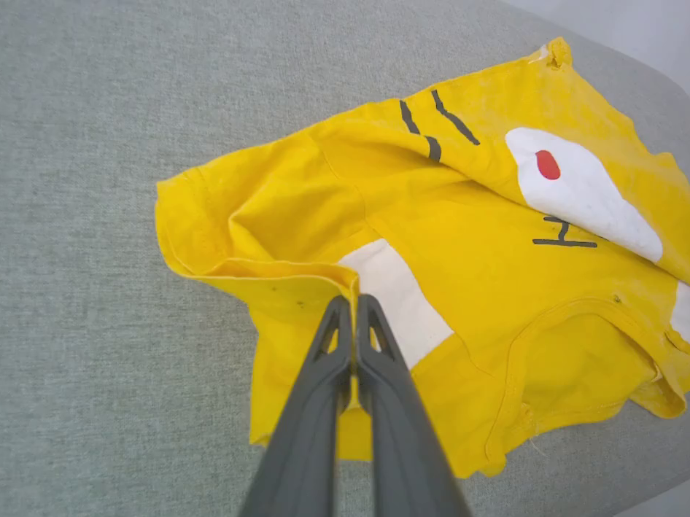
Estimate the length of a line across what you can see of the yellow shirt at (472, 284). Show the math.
Physical size ≈ 20.6 cm
Opposite edges: (406, 97), (528, 439)
Size in pixels = sqrt((528 - 406)^2 + (439 - 97)^2) = 363 px
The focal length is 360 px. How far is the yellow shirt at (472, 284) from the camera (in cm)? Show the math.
Depth = focal length * physical size / size in pixels = 360 * 20.6 / 363 = 20.4 cm
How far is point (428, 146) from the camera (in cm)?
19.4
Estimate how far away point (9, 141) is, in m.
0.141
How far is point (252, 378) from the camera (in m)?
0.148
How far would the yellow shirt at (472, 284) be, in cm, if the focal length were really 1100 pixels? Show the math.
Depth = focal length * physical size / size in pixels = 1100 * 20.6 / 363 = 62.4 cm
